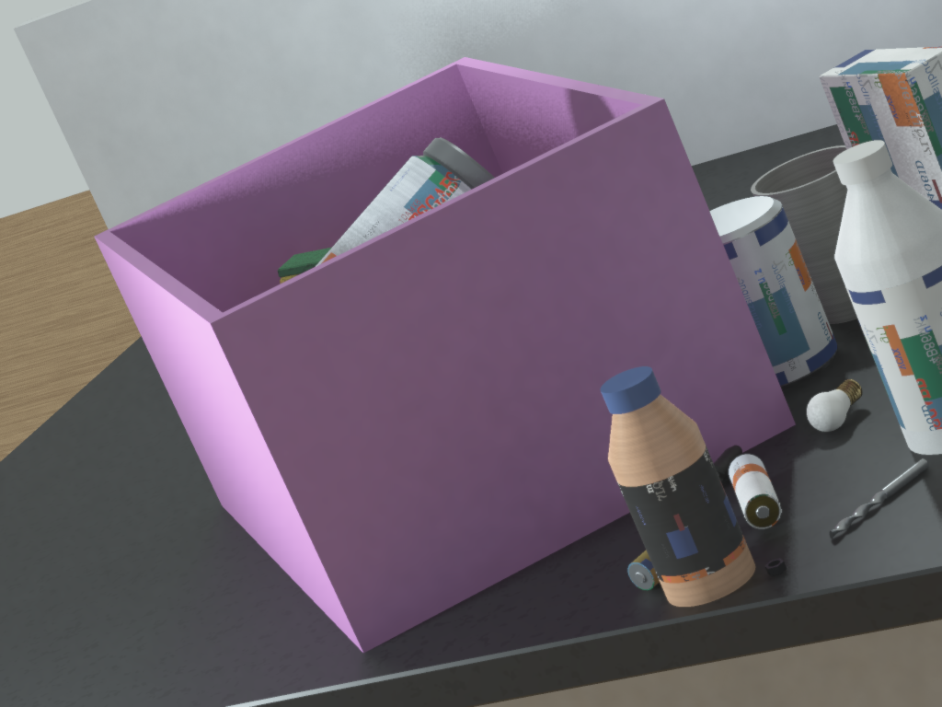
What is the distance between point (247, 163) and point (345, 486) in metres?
0.423

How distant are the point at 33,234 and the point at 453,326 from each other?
18.472 ft

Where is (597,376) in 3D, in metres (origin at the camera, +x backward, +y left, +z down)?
(-1.604, -0.075, 0.013)

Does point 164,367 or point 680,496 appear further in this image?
point 164,367

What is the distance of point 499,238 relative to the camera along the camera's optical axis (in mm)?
1572

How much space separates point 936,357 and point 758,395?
0.169m

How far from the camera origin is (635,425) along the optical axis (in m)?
1.435

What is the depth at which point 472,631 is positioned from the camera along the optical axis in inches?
61.13

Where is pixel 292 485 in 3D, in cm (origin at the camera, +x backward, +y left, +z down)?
(-155.9, 10.3, 7.6)

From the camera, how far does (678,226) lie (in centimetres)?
160.4

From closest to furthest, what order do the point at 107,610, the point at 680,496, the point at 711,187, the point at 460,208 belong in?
the point at 680,496
the point at 460,208
the point at 107,610
the point at 711,187

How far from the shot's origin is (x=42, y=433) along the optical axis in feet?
7.770

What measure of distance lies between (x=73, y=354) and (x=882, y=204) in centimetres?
427.4

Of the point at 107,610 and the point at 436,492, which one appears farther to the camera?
the point at 107,610

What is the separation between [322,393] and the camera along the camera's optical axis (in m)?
1.555

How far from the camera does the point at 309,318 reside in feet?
5.069

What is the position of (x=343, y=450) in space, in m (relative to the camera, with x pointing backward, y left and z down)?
(-1.564, 0.074, 0.056)

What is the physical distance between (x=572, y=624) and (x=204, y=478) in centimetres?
60.4

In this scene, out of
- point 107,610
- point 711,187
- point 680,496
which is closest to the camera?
point 680,496

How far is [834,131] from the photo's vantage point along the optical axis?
223.2cm

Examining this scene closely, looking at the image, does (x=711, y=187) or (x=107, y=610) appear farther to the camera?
(x=711, y=187)

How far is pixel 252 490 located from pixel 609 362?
26.8cm

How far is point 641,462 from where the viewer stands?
1432 mm
